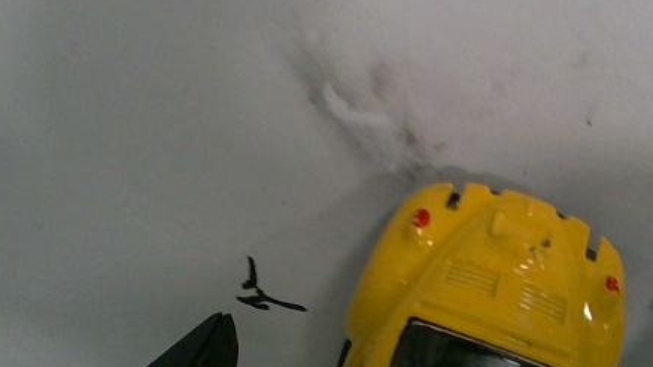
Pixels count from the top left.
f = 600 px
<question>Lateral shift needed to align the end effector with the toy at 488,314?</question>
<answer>0.2 cm to the right</answer>
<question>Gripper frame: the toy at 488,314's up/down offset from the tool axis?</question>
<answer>1.1 cm up</answer>
